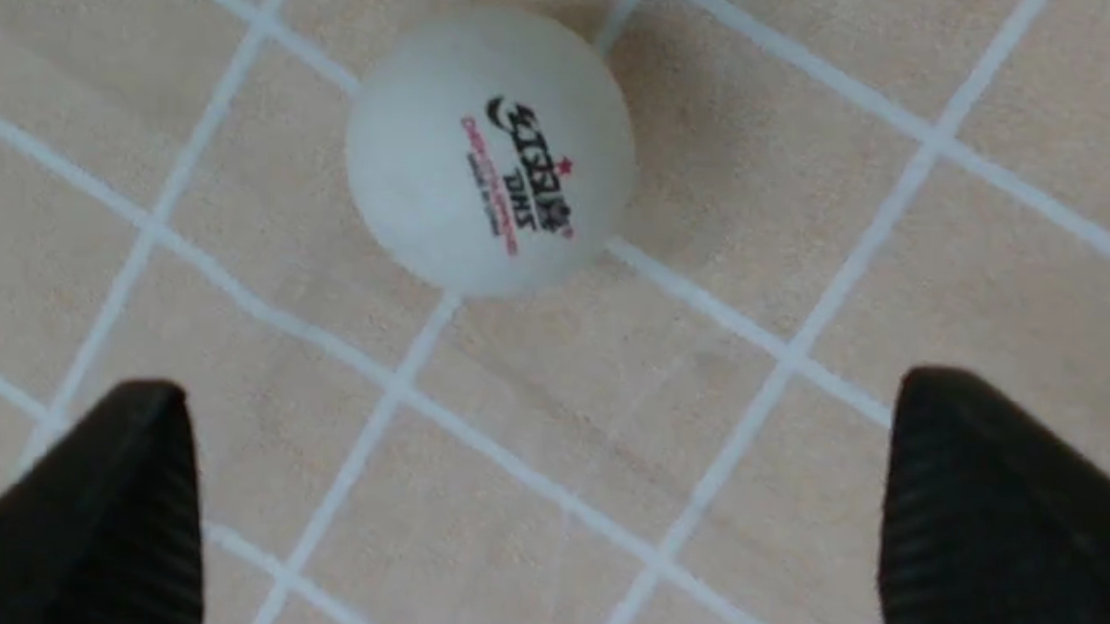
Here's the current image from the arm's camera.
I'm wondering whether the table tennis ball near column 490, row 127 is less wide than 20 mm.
nope
